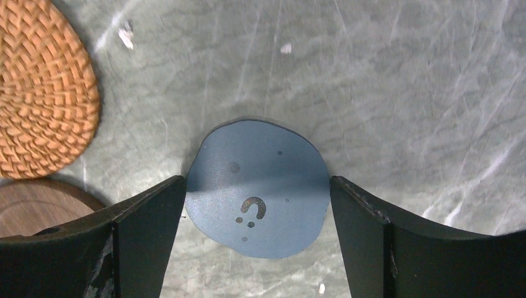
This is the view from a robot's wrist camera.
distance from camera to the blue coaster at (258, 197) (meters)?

0.153 m.

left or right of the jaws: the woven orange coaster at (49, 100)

Left.

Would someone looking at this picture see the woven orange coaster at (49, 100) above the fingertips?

Yes.

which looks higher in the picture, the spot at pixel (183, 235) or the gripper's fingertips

The gripper's fingertips.

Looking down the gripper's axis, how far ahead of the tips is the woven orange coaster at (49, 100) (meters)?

0.021 m.

